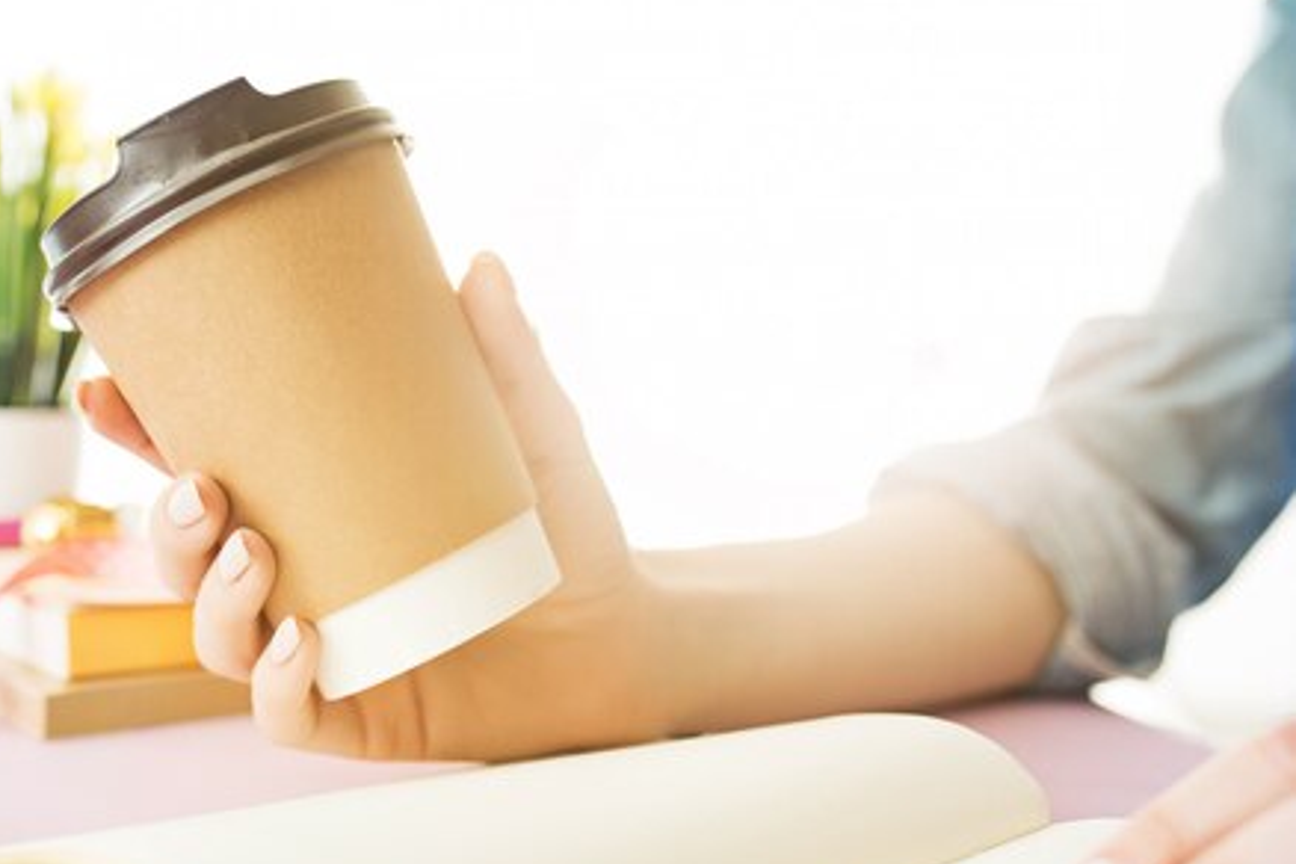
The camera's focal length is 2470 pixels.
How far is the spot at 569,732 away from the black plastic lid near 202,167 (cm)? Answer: Around 18.6cm.
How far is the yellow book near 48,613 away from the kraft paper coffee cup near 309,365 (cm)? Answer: Around 20.1cm.
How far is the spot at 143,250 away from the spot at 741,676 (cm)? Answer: Around 22.5cm.
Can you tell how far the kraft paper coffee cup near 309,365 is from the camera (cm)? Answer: Maybe 46.4cm.
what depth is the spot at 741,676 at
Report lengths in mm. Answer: Around 615mm.
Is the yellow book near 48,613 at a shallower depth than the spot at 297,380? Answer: no
